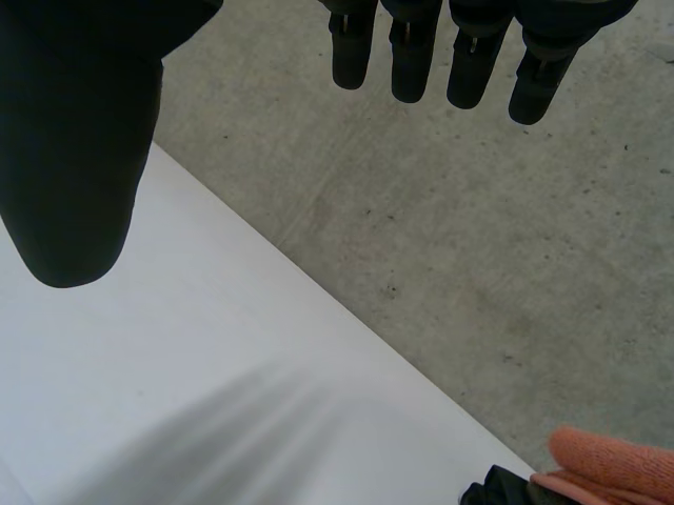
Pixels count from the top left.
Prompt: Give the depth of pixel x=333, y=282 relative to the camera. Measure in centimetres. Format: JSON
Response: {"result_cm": 73.9}

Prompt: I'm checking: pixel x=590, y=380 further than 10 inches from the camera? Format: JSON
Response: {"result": true}

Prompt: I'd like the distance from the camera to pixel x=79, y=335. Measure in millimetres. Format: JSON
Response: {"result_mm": 308}

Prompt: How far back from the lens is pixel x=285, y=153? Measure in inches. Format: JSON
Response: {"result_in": 29.8}

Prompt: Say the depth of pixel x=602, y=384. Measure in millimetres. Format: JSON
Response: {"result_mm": 613}

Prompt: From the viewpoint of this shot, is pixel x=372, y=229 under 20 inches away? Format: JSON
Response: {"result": false}

